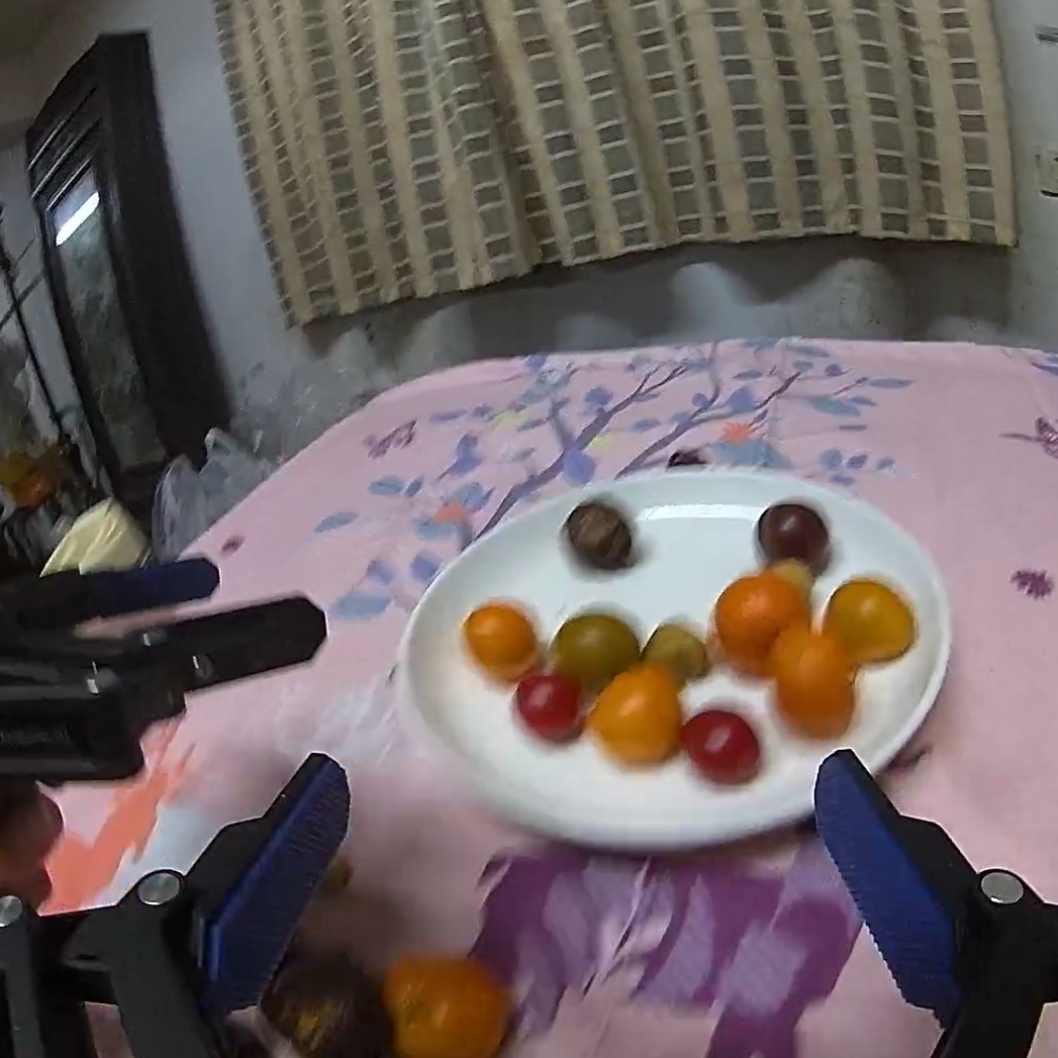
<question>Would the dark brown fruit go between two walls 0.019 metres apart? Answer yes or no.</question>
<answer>No.</answer>
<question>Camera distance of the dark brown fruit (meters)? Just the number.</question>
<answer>0.350</answer>
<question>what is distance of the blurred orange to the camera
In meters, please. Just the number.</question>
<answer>0.210</answer>
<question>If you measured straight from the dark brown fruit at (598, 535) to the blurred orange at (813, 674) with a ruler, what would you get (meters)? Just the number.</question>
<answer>0.170</answer>
